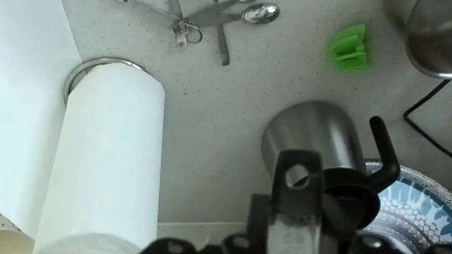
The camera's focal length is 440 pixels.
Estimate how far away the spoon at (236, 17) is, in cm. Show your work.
Actual size ≈ 10.9 cm
Opposite edges: (196, 24), (279, 10)
Size in pixels = √((279 − 196)² + (24 − 10)²) = 84 px
Depth = focal length × actual size / size in pixels = 440 × 10.9 / 84 = 57.1 cm
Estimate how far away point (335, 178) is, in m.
0.59
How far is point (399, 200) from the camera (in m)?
0.80
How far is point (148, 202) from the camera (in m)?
0.49
